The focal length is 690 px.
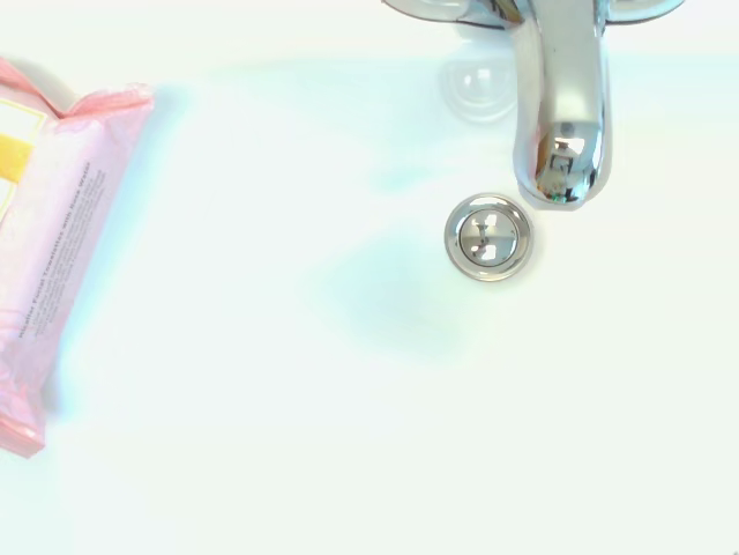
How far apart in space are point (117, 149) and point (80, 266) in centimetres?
7.8

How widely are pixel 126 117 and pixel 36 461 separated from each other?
227mm

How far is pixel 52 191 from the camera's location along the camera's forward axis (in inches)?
16.35

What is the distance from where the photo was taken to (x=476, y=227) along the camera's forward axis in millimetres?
441

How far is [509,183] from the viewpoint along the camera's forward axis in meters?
0.451

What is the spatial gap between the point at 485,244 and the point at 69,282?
0.265 m

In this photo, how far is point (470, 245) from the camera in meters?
0.440

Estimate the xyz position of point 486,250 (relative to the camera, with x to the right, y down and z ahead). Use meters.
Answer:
(0.068, -0.020, 0.439)

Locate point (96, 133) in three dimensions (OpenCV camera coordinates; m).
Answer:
(-0.171, -0.089, 0.422)

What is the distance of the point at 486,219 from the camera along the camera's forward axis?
1.449ft

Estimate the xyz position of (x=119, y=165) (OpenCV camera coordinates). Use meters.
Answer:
(-0.165, -0.074, 0.444)

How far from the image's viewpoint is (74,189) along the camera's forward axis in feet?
1.381

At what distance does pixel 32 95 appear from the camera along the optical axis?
44.8cm

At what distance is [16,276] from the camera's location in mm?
413

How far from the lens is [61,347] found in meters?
0.447
